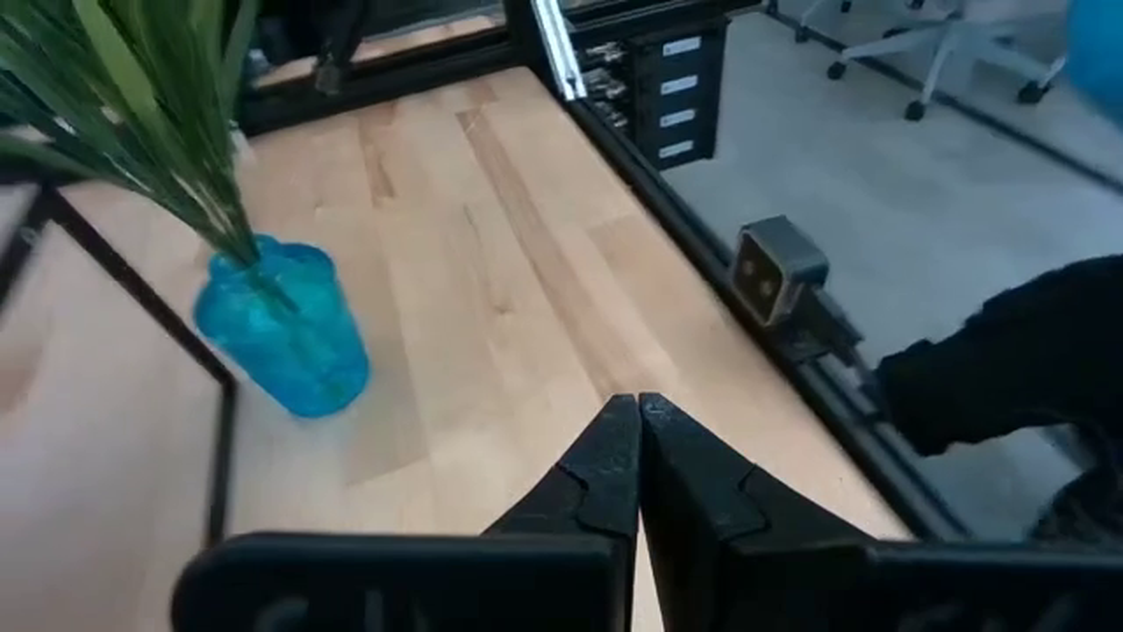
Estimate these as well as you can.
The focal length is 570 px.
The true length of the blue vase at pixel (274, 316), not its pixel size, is 9.7 cm.
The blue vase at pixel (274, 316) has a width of 6.6 cm.
